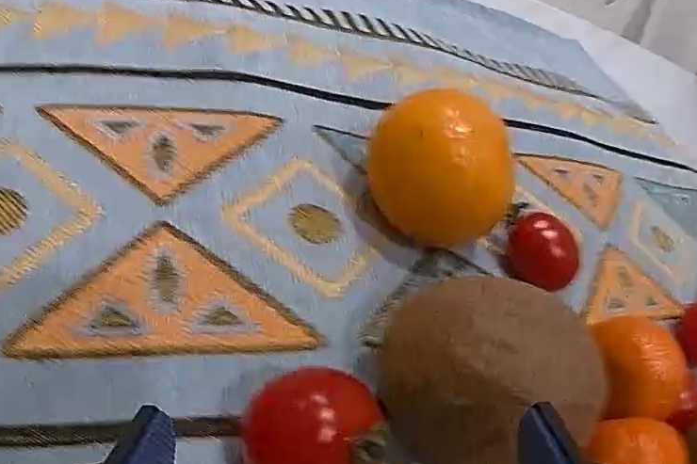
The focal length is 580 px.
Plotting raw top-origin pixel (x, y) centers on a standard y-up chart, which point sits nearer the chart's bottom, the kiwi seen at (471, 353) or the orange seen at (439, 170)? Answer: the orange
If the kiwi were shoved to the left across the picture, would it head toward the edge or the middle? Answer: the middle
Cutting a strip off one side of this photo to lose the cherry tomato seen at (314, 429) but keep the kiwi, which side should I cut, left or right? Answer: left
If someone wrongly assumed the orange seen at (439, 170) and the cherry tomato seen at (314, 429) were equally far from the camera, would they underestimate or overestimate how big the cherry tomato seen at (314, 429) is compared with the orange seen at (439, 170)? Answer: overestimate
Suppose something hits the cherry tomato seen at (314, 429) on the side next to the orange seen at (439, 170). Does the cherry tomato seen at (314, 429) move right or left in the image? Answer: left
